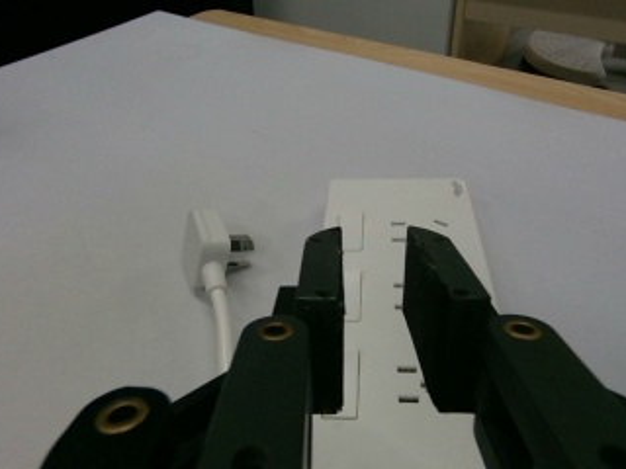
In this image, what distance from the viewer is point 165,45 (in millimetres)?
541

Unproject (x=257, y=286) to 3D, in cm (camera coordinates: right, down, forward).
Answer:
(-3.1, 2.9, 24.3)

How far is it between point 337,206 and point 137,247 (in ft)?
0.428

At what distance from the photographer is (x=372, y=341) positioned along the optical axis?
0.599 feet

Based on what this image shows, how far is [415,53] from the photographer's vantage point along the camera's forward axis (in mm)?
500

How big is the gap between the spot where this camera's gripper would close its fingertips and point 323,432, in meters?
0.082

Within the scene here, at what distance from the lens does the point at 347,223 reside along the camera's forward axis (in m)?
0.237

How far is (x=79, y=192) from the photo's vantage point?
0.326 m

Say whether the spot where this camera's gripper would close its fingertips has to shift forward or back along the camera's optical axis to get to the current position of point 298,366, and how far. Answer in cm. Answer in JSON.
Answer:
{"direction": "back", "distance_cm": 5.0}

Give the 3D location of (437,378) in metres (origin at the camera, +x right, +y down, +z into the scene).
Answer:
(0.023, 0.026, 0.076)

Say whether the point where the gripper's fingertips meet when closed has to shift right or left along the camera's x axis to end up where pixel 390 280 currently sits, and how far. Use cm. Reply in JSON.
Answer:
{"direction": "right", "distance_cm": 2.2}

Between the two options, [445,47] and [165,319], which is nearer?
[165,319]

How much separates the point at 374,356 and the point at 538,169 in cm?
20.5

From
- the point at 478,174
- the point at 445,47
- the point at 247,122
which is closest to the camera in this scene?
the point at 478,174

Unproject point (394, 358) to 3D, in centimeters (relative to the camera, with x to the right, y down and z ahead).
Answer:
(3.4, 5.2, 17.6)

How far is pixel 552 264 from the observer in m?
0.234

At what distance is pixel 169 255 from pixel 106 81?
0.305 m

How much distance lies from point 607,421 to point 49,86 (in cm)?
56.2

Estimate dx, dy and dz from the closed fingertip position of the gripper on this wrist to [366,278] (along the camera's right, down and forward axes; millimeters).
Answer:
(11, 15, 96)

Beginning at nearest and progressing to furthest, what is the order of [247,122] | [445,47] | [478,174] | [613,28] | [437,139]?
[478,174] < [437,139] < [247,122] < [613,28] < [445,47]

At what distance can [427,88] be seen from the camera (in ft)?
1.299

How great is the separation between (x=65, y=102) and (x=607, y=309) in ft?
1.628

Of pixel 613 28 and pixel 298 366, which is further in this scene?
pixel 613 28

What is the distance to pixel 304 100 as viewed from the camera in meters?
0.400

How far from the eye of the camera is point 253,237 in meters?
0.272

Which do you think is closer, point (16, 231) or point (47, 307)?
point (47, 307)

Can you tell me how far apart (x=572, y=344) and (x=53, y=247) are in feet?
1.012
